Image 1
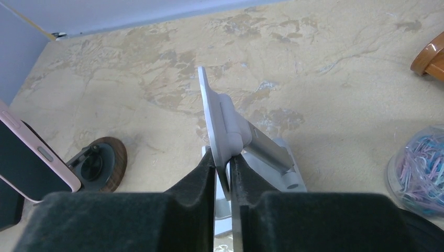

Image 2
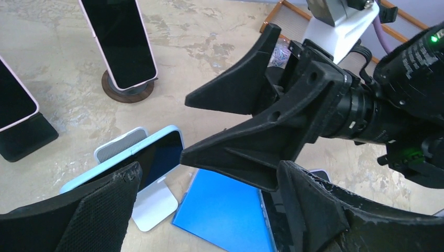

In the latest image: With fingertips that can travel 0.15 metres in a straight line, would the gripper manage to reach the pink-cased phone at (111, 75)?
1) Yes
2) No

2) No

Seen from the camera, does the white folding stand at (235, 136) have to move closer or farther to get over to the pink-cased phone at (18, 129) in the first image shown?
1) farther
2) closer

1) farther

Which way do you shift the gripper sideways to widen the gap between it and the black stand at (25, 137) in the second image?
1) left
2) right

2) right

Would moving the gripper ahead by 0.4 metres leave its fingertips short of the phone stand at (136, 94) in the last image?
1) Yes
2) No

2) No

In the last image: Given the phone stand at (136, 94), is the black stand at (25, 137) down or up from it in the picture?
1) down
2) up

1) down

